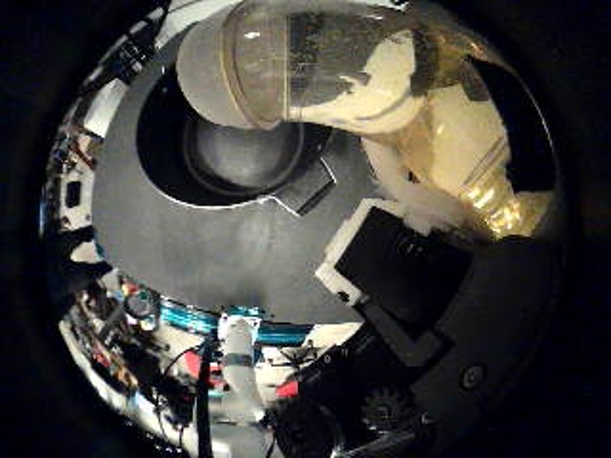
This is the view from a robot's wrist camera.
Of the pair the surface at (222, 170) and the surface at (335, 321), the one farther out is the surface at (335, 321).
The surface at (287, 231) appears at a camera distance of 31.4 cm.
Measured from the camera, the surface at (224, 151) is 24.7 cm away.
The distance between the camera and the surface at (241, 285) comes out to 31.3 cm.
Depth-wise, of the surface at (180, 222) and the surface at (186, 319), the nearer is the surface at (180, 222).
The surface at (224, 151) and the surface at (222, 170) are 3.9 cm apart.
